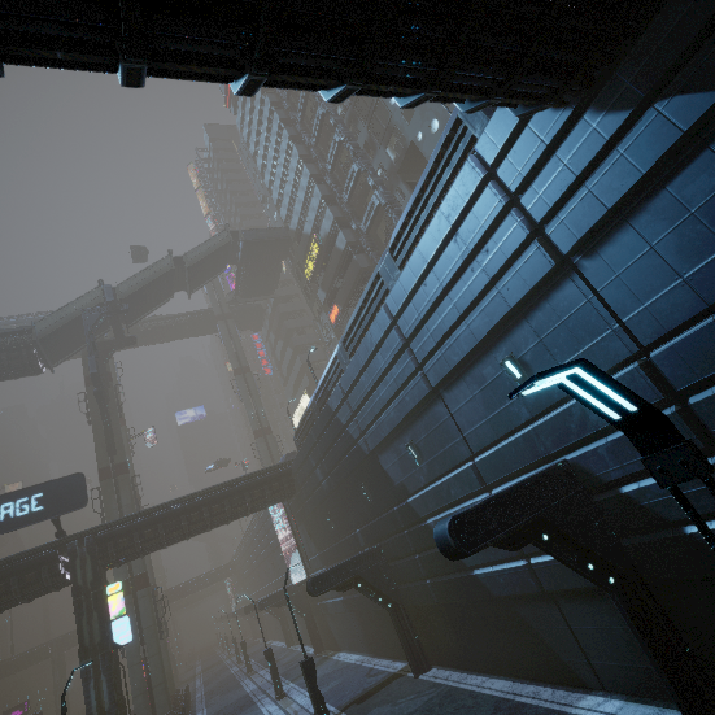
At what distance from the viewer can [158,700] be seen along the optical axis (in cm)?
2928

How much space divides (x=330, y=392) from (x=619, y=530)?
50.2ft

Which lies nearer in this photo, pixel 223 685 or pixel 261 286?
pixel 223 685

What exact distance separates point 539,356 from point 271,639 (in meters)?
61.3

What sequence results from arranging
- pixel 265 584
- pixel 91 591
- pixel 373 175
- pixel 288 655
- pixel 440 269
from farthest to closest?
pixel 265 584, pixel 288 655, pixel 373 175, pixel 91 591, pixel 440 269

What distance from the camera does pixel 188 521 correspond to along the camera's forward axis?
26.3m

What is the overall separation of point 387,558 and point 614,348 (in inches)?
573

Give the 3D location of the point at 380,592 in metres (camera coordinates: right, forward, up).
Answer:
(0.99, 18.31, -9.98)

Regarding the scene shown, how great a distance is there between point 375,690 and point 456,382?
47.6 feet

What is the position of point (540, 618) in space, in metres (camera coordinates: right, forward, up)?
(4.96, 11.70, -7.03)

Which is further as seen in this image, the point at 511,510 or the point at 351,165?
the point at 351,165

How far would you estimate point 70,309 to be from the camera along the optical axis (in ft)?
117

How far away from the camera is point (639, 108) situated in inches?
264

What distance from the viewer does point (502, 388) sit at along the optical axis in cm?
1097

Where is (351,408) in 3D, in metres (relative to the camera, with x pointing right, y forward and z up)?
(-0.30, 19.08, -2.25)

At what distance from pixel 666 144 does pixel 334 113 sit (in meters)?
34.5

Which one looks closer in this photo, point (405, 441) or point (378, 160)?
point (405, 441)

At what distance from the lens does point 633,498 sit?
329 inches

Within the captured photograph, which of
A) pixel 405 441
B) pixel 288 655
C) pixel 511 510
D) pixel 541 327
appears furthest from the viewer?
pixel 288 655

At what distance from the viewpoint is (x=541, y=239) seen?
8825mm

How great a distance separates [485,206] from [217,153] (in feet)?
260

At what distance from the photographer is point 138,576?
32202 mm

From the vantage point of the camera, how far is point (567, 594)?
10.7 metres
